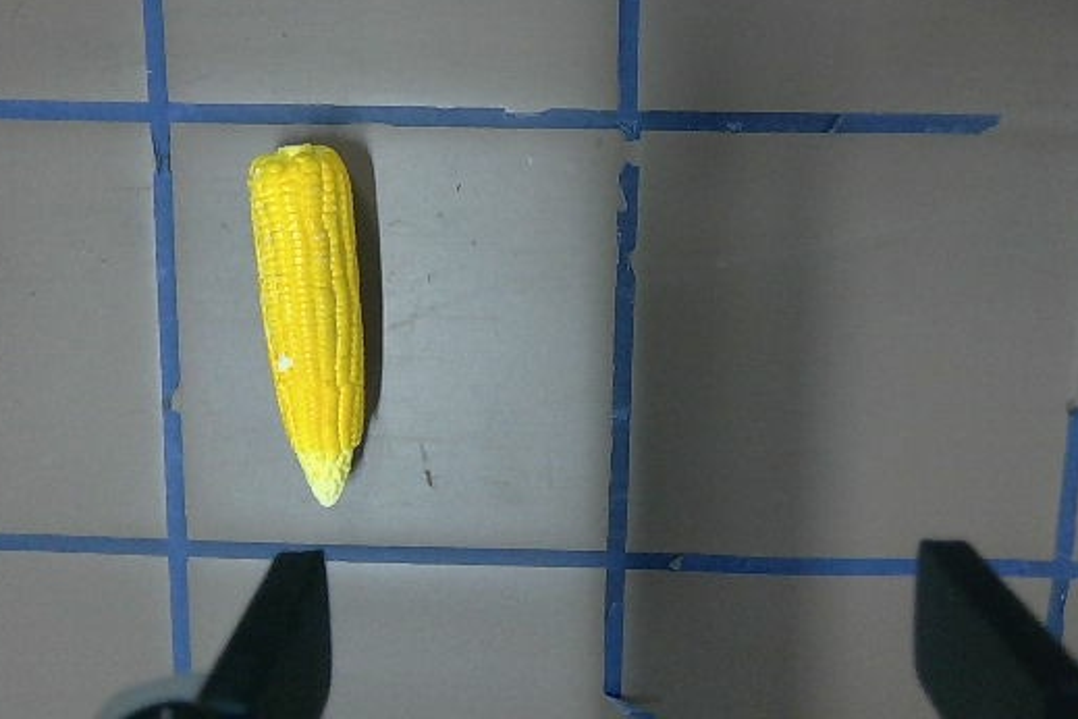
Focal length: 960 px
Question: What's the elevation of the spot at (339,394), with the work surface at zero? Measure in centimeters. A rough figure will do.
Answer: 4 cm

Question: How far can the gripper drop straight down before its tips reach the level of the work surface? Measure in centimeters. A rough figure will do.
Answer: 34 cm

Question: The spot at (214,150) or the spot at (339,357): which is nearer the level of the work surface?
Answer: the spot at (214,150)

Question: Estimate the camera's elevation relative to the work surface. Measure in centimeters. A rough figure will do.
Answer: 49 cm

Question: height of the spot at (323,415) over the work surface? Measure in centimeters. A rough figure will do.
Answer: 4 cm

